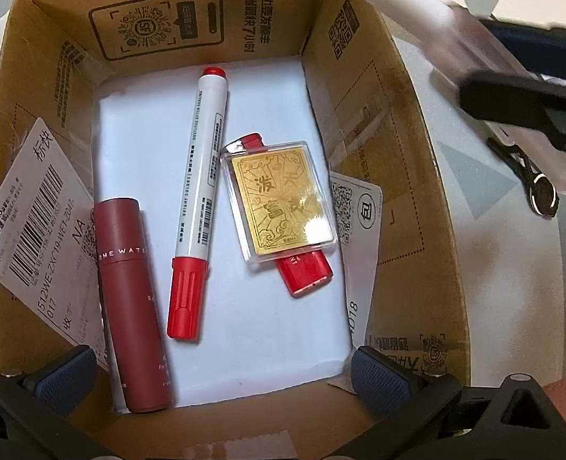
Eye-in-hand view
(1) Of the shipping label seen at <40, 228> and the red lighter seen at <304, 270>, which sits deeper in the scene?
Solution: the red lighter
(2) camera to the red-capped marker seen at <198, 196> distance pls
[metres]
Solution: It's about 0.190m away.
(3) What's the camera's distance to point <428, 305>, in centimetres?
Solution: 13.5cm.
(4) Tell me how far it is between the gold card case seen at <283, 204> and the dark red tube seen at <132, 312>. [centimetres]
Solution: Approximately 9.2cm.
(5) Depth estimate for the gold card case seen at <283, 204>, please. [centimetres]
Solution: Estimated at 19.4cm.
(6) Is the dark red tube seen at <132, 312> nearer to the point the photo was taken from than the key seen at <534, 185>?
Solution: Yes.
